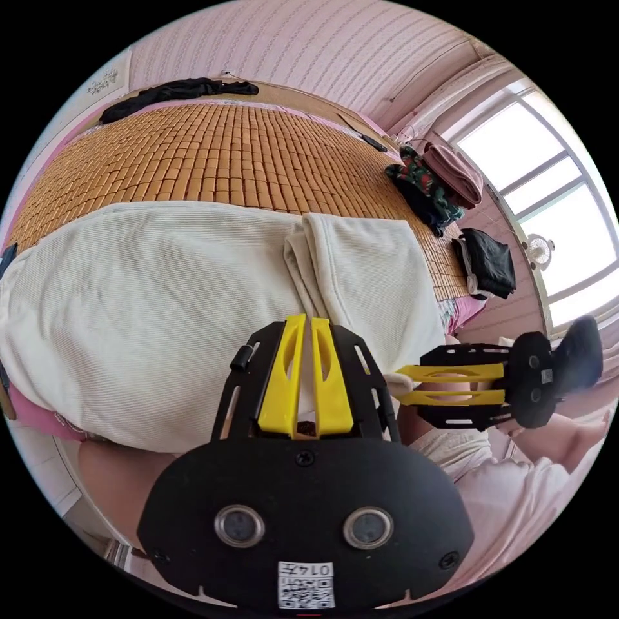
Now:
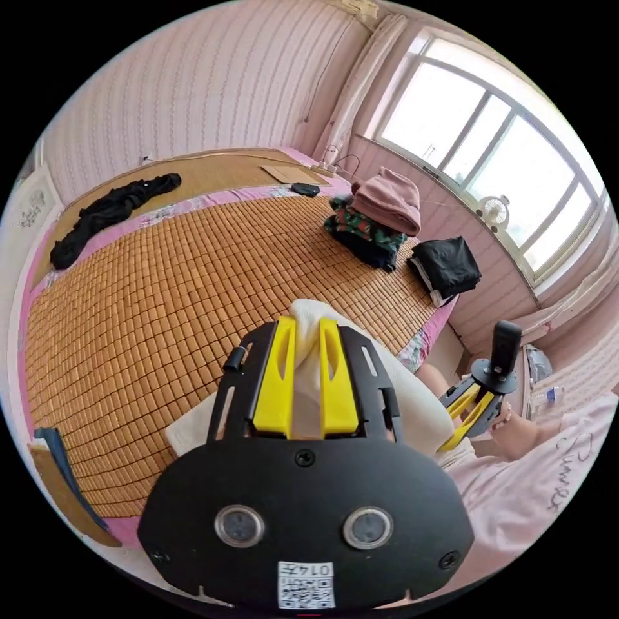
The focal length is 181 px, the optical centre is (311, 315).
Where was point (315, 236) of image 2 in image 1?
[375, 171]
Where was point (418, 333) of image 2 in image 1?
[451, 301]
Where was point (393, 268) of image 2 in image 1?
[440, 234]
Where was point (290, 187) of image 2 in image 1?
[360, 136]
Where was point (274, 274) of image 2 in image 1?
[328, 169]
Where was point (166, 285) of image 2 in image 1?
[214, 135]
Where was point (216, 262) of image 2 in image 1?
[274, 139]
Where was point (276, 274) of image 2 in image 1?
[331, 170]
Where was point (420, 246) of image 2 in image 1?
[470, 230]
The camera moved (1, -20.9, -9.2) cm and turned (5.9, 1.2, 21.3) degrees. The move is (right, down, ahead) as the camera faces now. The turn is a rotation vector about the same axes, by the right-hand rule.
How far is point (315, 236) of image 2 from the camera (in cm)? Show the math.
Same point in image 1: (375, 171)
Lens distortion: too large to triangulate
Estimated depth ≈ 64.7 cm
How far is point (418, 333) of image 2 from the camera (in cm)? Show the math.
Same point in image 1: (451, 301)
Lens distortion: too large to triangulate
Estimated depth ≈ 56.1 cm
